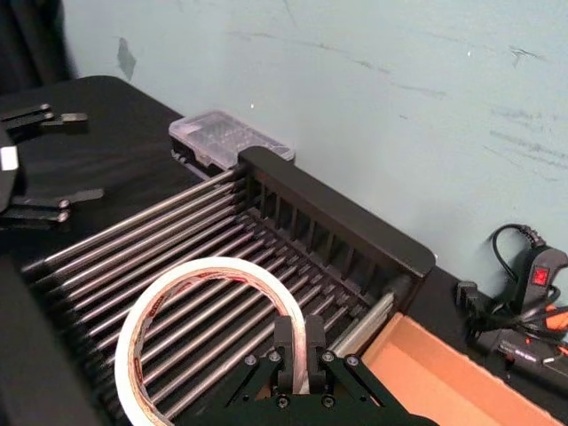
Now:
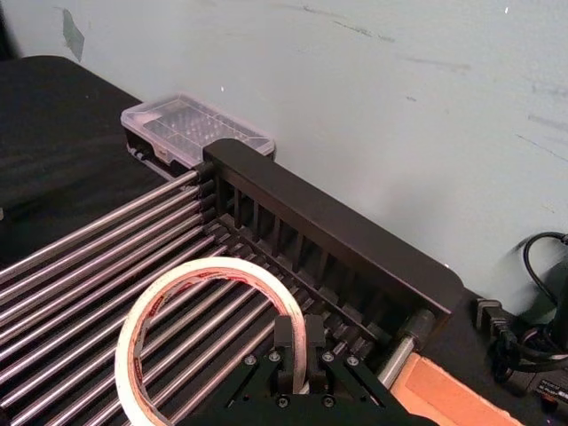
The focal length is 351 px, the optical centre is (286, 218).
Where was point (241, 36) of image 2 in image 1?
[270, 65]
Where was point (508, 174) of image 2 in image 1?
[478, 177]
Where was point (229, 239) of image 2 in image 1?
[255, 227]
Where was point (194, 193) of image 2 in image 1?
[228, 190]
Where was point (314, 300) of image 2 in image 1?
[323, 275]
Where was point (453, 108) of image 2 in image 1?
[435, 125]
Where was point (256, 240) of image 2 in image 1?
[278, 228]
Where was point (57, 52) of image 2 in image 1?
[111, 73]
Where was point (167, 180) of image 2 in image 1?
[203, 180]
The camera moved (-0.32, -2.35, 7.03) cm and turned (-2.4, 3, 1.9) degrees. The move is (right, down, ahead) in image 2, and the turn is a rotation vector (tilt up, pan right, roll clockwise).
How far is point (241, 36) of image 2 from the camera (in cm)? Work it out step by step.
Match in image 1: (270, 65)
Lens distortion: small
With the camera's turn undone = (270, 65) rotated by (2.4, -3, -1.9) degrees = (246, 47)
Disparity in y = 47 - 36 = 11 px
Pixels from centre = 47 - 218 = -171 px
Depth = (focal length · move down - pixels from centre · move ahead) / disparity = (351 · (-2.35) - (-171) · 7.03) / 11 = (-824.85 - (-1202.13)) / 11 = 377.28 / 11 = 34.3 cm
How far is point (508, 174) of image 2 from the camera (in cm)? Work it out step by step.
Match in image 1: (478, 177)
Lens distortion: small
With the camera's turn undone = (478, 177) rotated by (2.4, -3, -1.9) degrees = (454, 157)
Disparity in x = 454 - 508 = -54 px
Pixels from centre = 454 - 286 = 168 px
Depth = (focal length · move right - pixels from centre · move ahead) / disparity = (351 · (-0.32) - 168 · 7.03) / (-54) = (-112.32 - 1181.04) / (-54) = -1293.36 / (-54) = 24.0 cm
